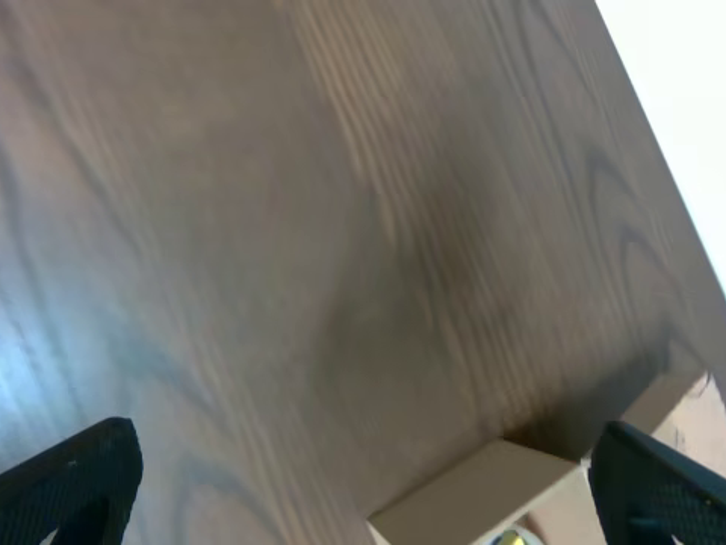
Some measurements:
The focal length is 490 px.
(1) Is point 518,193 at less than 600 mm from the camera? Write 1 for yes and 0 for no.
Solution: 1
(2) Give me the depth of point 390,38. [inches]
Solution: Close to 17.2 in.
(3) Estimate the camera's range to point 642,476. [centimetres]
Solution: Somewhere near 7.9 cm.
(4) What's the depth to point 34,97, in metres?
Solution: I'd say 0.335 m.
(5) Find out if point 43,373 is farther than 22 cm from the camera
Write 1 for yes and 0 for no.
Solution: 1
